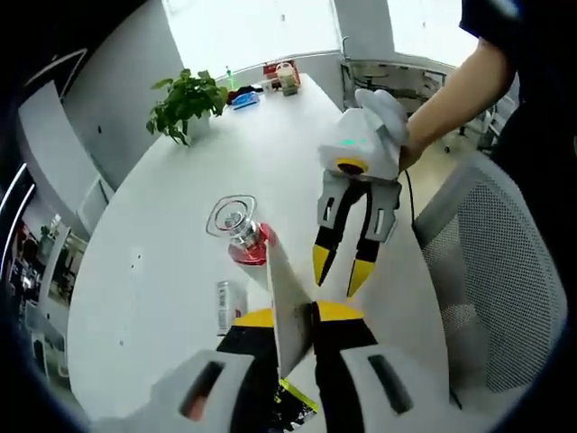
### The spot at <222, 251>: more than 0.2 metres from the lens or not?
yes

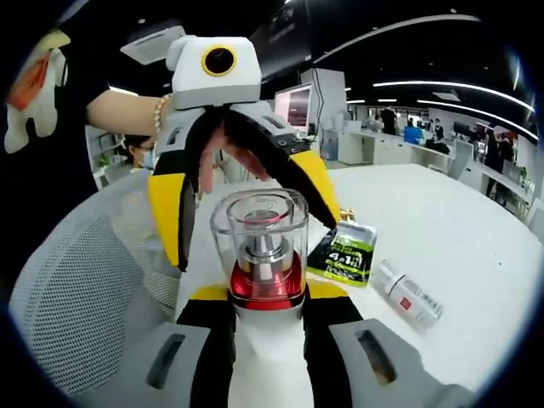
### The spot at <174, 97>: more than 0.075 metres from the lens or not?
yes

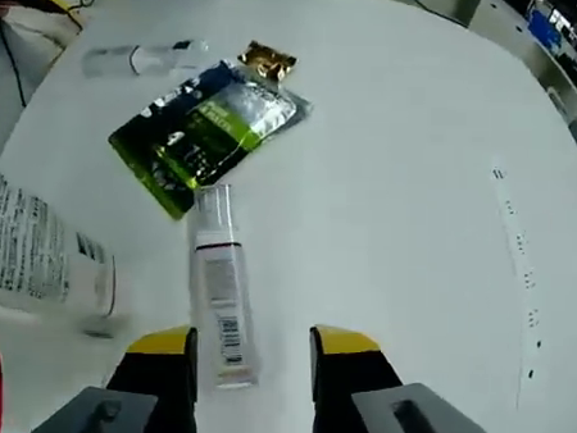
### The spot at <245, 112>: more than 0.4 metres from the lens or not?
no

